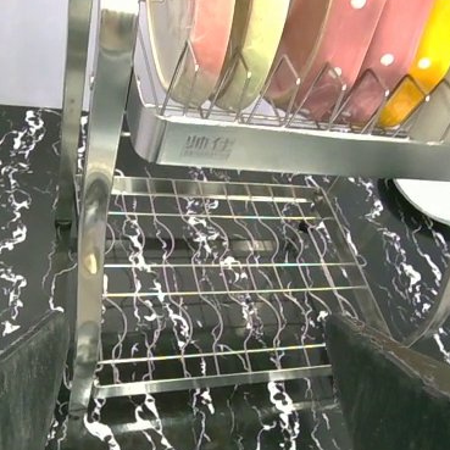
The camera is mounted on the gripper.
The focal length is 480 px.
Q1. Where is the tan plate at (189, 5) left-right relative to the gripper fingers, and how far? Reply in plain English.
A1. Best guess: 0.7 centimetres left.

Q2. Where along the depth axis is the tan plate at (189, 5), counting from the camera? Reply in plain English.
A2. Around 23.0 centimetres.

